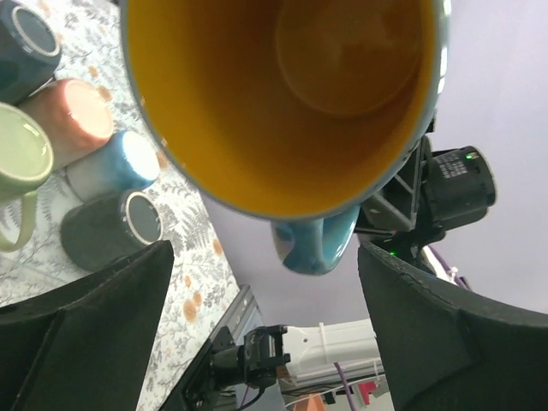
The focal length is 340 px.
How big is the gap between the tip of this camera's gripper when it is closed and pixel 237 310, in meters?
0.66

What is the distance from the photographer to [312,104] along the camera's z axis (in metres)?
0.15

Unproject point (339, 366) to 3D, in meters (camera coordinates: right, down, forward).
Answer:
(0.120, 0.261, 0.555)

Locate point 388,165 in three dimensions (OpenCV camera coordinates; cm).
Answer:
(3.0, -1.1, 8.2)

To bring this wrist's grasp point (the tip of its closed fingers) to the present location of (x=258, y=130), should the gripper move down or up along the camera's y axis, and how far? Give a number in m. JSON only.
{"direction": "up", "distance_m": 0.049}

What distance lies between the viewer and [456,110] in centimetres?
69.2

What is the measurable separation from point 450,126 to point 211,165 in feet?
2.40

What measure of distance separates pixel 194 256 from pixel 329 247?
577 millimetres

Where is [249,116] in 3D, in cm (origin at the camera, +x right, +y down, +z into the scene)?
(-0.7, -3.7, 13.6)

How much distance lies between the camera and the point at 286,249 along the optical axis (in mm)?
121

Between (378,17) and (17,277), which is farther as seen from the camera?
(17,277)

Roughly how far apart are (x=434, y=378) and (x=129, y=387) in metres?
0.09

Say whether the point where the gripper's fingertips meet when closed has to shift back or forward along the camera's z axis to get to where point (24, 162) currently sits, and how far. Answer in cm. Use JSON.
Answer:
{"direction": "forward", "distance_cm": 13.6}

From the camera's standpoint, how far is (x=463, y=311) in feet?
0.24

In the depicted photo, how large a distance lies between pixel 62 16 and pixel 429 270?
661 mm

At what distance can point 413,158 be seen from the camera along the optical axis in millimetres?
211

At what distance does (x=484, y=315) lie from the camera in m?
0.07

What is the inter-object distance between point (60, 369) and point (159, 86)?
0.275 ft

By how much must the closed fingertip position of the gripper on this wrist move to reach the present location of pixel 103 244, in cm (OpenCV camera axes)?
(-19.1, 2.4, 24.3)

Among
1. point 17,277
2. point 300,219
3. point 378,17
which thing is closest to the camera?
point 300,219

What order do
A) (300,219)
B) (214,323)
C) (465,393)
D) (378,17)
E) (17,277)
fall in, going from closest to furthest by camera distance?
(465,393) < (300,219) < (378,17) < (17,277) < (214,323)

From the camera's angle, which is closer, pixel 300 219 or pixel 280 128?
pixel 300 219

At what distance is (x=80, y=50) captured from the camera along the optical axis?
1.837ft

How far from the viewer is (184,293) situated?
603 mm

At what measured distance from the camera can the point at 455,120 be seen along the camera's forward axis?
0.70 m

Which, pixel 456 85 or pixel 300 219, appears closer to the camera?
pixel 300 219
